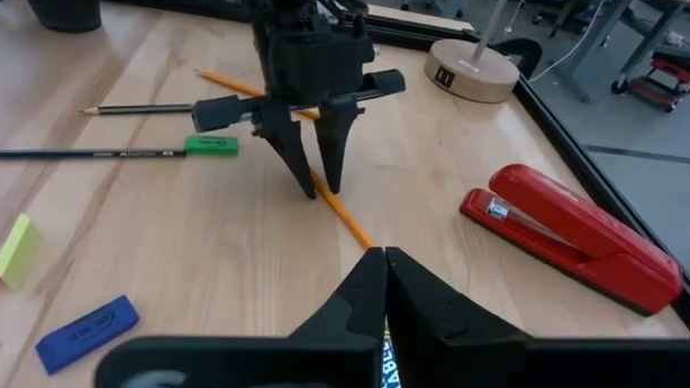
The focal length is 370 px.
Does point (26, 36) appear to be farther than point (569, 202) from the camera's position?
Yes

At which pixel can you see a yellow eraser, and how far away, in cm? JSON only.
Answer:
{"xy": [17, 244], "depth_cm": 23.6}

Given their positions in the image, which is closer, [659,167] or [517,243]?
[517,243]

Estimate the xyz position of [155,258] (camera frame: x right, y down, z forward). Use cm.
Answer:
(-13.8, 4.7, 26.4)

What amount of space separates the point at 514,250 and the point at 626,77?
11.259 ft

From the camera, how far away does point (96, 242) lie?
0.264 m

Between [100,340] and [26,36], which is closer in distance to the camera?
[100,340]

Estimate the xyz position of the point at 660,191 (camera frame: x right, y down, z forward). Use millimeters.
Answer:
(1755, -12, 1991)

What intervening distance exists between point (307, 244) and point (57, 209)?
0.192 m

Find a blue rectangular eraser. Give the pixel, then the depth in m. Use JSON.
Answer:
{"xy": [87, 330], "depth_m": 0.217}

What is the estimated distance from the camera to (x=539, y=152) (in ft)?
1.519

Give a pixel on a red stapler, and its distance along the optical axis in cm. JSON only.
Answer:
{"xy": [570, 236], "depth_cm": 30.5}

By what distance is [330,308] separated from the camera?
0.221 feet

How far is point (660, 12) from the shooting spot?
273.9 centimetres

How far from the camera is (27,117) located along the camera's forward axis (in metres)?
0.339

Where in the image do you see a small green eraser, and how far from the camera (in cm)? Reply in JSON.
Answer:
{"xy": [211, 144], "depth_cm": 35.1}

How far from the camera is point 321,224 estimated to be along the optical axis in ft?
1.032

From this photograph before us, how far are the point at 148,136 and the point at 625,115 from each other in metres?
3.229

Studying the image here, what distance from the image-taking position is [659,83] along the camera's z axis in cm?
285.7

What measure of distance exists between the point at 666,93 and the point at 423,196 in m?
3.531

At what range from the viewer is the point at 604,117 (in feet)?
8.290
